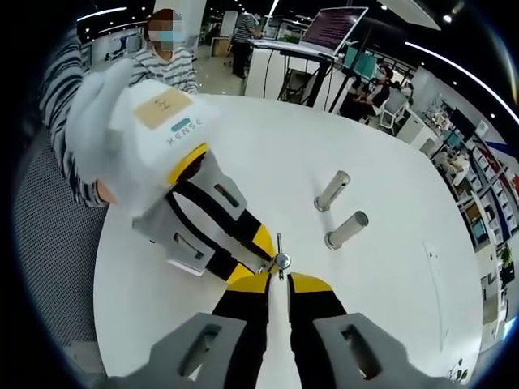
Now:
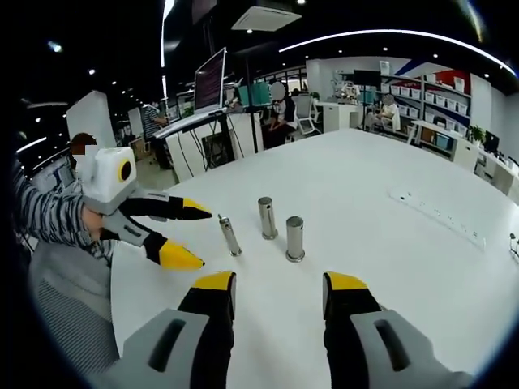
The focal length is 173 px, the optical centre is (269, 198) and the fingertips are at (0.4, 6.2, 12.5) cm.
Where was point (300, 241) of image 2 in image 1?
[349, 236]
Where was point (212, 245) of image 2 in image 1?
[261, 181]
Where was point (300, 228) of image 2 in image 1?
[362, 228]
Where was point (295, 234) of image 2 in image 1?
[351, 228]
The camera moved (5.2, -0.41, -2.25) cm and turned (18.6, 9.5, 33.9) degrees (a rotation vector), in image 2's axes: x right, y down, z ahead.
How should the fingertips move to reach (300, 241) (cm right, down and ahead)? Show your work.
Same point in image 1: (349, 236)
Lens distortion: too large to triangulate
Depth: about 20.3 cm
Right of the camera: about 3.7 cm
Down from the camera: about 5.2 cm
From the fingertips = (right, down, depth) - fingertips = (3.7, 5.2, 20.3) - (0.4, 6.2, 12.5) = (3.3, -1.0, 7.8) cm
Between the fingers? no
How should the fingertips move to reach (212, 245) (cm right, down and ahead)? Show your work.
Same point in image 1: (261, 181)
Lens distortion: too large to triangulate
Depth: about 25.7 cm
Right of the camera: about -9.0 cm
Down from the camera: about 7.6 cm
From the fingertips = (right, down, depth) - fingertips = (-9.0, 7.6, 25.7) - (0.4, 6.2, 12.5) = (-9.4, 1.4, 13.2) cm
Between the fingers? no
